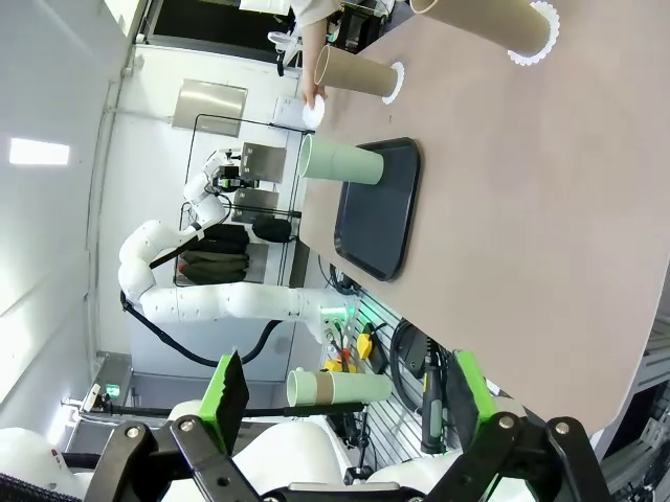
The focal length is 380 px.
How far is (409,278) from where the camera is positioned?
617 mm

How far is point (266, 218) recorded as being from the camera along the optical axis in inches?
173.22

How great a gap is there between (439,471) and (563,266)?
0.312m

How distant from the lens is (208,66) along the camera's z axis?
4075mm

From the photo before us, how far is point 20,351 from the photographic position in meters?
2.231

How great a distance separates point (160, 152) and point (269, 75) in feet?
5.417

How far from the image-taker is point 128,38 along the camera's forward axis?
11.912 feet

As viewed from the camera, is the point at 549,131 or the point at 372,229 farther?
the point at 372,229

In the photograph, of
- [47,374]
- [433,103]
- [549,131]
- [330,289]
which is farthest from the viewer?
[47,374]

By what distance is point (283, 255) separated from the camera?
15.315 ft

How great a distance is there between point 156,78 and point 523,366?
4.918 metres

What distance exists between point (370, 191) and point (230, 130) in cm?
402.3

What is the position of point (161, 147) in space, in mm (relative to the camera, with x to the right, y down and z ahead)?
(-2127, -1378, 4115)

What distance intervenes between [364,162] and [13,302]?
3.026 m

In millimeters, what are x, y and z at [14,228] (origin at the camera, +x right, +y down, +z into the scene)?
(-2510, -252, 2146)

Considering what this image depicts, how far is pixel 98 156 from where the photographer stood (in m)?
3.748

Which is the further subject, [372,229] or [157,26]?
[157,26]

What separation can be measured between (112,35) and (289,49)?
223.4cm

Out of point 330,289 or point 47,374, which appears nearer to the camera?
point 330,289

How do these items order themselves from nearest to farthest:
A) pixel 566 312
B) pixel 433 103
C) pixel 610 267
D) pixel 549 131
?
1. pixel 610 267
2. pixel 566 312
3. pixel 549 131
4. pixel 433 103

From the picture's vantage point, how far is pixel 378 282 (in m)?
0.720

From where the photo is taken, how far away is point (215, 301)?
1.064m

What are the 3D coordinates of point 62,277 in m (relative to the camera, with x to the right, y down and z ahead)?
(-2.804, 0.173, 3.133)
